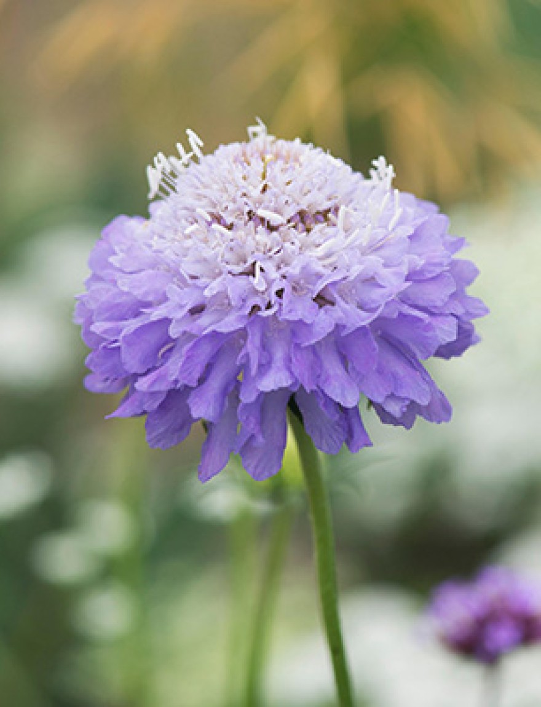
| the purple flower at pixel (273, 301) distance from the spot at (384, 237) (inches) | 0.8 |
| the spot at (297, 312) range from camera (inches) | 8.3 |
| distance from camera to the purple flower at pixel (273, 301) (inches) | 8.4 |
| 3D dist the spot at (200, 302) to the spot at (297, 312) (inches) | 0.6 |
